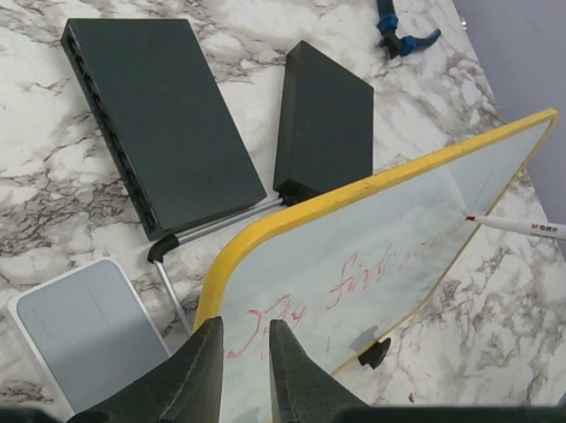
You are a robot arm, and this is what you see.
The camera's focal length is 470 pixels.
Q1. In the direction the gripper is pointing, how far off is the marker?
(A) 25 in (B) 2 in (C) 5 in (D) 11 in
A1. C

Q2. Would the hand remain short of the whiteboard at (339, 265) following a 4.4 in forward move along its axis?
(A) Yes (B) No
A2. B

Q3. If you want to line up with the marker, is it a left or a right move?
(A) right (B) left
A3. A

